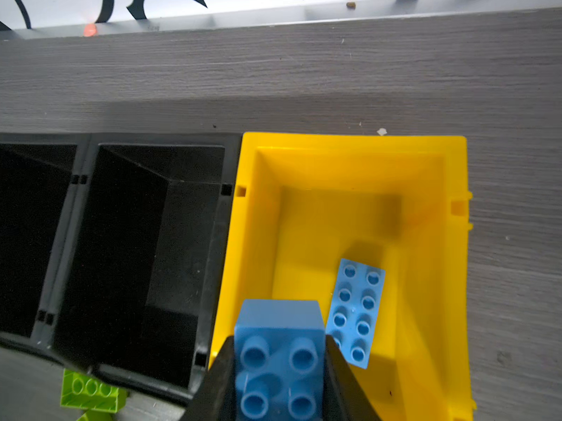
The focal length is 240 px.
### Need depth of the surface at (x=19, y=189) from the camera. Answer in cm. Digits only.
22.1

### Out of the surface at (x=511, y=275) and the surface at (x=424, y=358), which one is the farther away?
surface at (x=511, y=275)

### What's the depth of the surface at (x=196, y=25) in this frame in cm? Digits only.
30.0

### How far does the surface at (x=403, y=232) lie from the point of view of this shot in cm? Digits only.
17.9

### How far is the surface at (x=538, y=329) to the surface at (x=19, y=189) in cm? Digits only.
43.6

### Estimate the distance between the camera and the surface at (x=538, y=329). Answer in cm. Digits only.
16.0

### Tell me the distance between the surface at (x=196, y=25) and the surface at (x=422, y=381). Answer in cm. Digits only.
39.5

